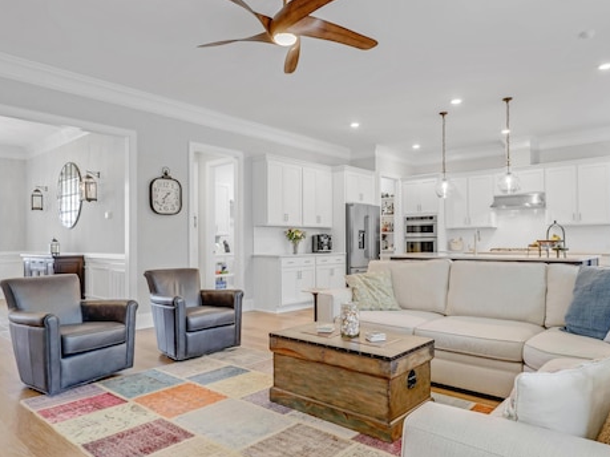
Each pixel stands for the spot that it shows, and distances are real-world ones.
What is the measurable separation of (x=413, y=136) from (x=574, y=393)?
6644 mm

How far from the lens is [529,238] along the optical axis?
7.56 metres

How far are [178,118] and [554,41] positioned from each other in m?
4.25

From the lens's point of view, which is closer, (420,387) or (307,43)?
(420,387)

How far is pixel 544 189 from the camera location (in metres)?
7.12

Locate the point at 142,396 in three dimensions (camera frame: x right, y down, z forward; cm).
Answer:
(-115, 119, 304)

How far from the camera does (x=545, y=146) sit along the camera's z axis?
7.44 metres

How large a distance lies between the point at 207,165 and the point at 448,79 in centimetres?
436

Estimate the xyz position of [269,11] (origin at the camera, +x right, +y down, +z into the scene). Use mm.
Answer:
(-279, -1685, 3412)

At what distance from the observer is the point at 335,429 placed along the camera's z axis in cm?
249

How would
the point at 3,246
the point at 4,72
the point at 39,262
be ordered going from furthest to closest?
the point at 3,246, the point at 39,262, the point at 4,72

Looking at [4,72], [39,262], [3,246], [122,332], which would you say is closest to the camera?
[122,332]

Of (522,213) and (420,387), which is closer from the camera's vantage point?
(420,387)

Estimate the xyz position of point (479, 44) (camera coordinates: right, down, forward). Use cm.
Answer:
(155, -164, 391)

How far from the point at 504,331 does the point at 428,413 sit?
82.9 inches

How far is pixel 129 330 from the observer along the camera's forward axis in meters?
3.52

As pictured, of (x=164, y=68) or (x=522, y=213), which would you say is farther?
(x=522, y=213)

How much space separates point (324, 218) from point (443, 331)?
4537mm

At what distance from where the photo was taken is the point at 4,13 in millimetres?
3373

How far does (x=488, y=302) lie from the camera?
11.5 ft

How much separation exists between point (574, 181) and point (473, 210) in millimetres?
1657

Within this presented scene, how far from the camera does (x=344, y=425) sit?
2.51 meters

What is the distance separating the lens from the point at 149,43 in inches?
153
